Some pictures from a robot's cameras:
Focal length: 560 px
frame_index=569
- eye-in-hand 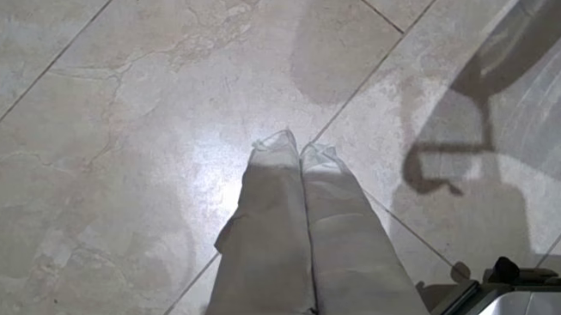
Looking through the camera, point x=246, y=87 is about 76 centimetres away.
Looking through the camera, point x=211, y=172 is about 74 centimetres away.
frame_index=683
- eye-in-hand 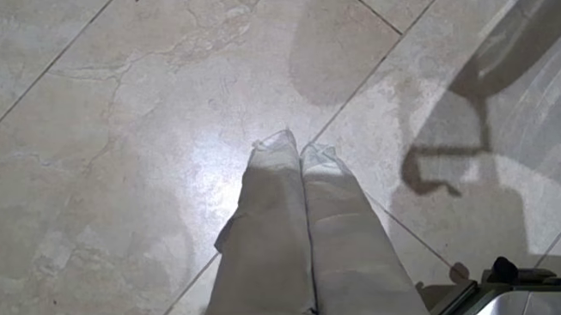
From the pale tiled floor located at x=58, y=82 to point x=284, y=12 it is 32 centimetres.
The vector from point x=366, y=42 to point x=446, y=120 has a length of 15 centimetres.
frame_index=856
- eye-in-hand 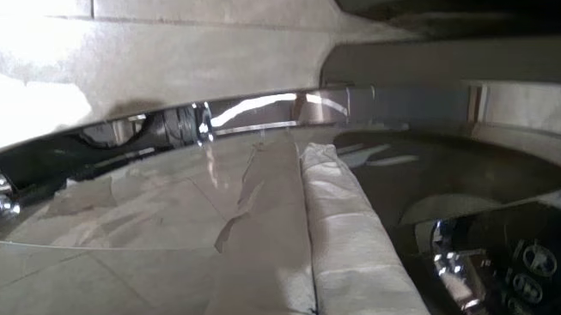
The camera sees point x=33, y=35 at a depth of 83 centimetres.
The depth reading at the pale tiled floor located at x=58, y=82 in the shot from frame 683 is 74 centimetres.
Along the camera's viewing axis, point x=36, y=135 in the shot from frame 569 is 73 centimetres out.
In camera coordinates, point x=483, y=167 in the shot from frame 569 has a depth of 77 centimetres.
